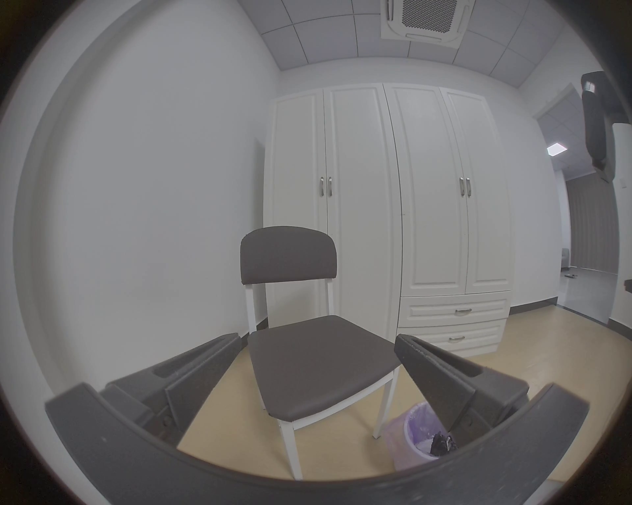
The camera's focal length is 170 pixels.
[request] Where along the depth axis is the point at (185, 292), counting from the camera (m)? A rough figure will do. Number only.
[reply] 0.69
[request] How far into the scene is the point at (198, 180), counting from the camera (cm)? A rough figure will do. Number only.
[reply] 75
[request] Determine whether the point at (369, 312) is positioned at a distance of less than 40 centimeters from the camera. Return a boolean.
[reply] False
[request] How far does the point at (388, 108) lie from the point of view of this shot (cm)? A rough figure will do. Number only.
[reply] 79
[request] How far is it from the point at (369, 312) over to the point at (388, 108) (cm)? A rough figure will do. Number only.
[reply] 122
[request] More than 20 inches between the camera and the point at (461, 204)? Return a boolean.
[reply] True
